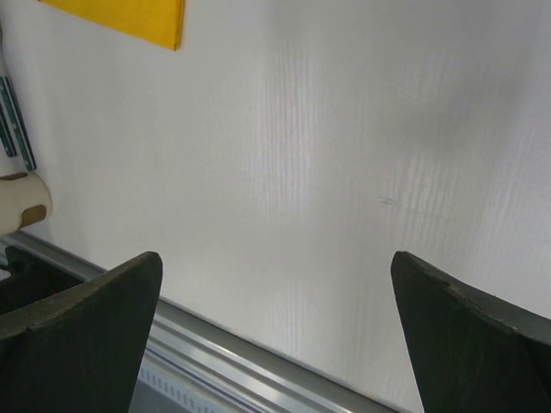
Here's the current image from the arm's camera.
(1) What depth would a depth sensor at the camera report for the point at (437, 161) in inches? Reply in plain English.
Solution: Maybe 9.2 inches.
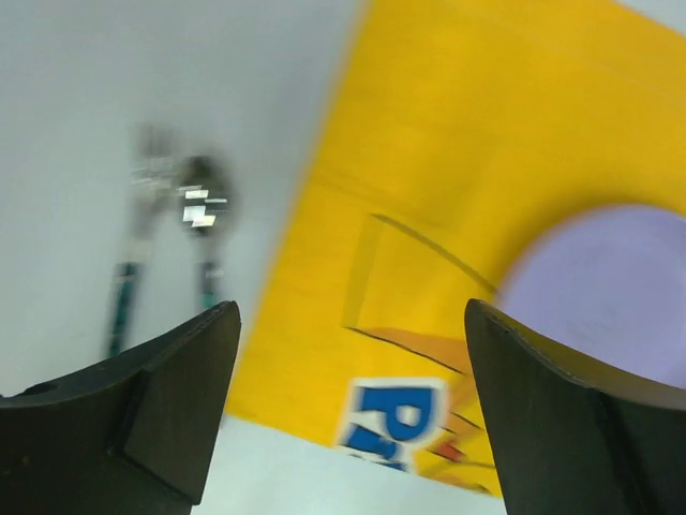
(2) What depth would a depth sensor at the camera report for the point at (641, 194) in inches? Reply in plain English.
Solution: Maybe 12.5 inches.
